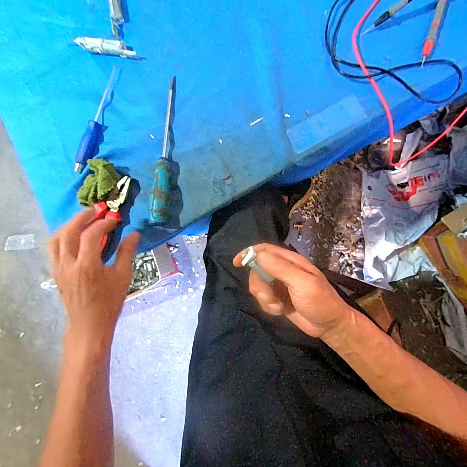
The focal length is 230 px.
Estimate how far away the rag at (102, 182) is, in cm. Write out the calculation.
Opposite edges: (104, 159), (88, 207)
Real size across the line of sight ≈ 8.2 cm
Size in pixels = √((104 - 88)² + (207 - 159)²) = 51 px
Depth = focal length · real size / size in pixels = 230 · 8.2 / 51 = 37.0 cm
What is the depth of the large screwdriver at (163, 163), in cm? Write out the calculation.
Opposite edges: (171, 77), (159, 225)
Real size across the line of sight ≈ 23.5 cm
Size in pixels = √((171 - 159)² + (225 - 77)²) = 148 px
Depth = focal length · real size / size in pixels = 230 · 23.5 / 148 = 36.5 cm
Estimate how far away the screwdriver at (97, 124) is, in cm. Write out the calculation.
Opposite edges: (116, 68), (74, 171)
Real size across the line of sight ≈ 19.1 cm
Size in pixels = √((116 - 74)² + (171 - 68)²) = 111 px
Depth = focal length · real size / size in pixels = 230 · 19.1 / 111 = 39.6 cm
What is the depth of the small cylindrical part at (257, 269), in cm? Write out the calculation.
Opposite edges: (245, 249), (269, 283)
Real size across the line of sight ≈ 4.9 cm
Size in pixels = √((269 - 245)² + (283 - 249)²) = 42 px
Depth = focal length · real size / size in pixels = 230 · 4.9 / 42 = 26.8 cm
